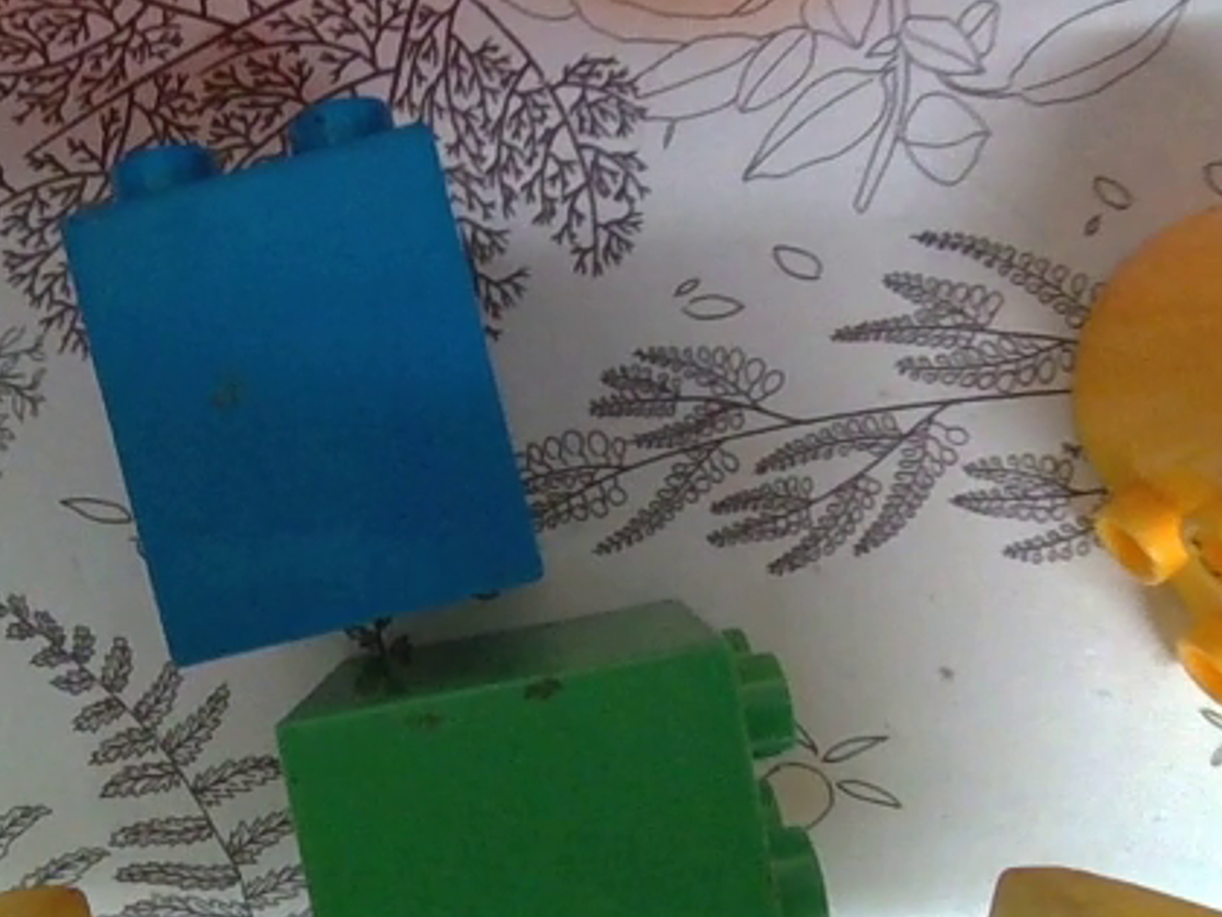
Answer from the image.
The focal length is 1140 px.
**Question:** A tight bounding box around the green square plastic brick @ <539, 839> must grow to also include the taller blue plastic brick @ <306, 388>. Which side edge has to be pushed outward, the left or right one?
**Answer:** Left.

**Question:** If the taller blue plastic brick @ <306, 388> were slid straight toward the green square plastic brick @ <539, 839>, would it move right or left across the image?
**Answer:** Right.

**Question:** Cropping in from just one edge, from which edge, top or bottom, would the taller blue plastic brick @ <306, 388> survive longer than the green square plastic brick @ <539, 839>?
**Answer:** Bottom.

